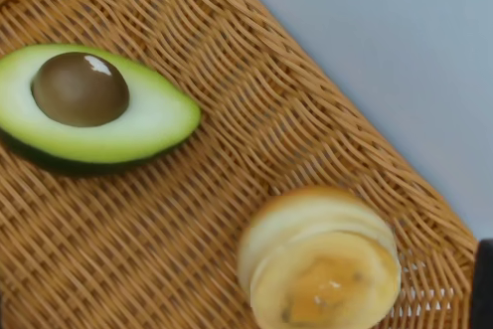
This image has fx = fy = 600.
Determine the lateral and vertical displacement of the end effector required to align it with the cut fruit @ (324, 276) in the end effector's frame.
right: 1.5 inches, then down: 2.8 inches
From the wrist camera view, how far is the avocado @ (84, 105) from the fingertips?
5.1 inches
How far away along the pointing direction is the cut fruit @ (324, 276) from the gripper fingertips?
3.6 inches
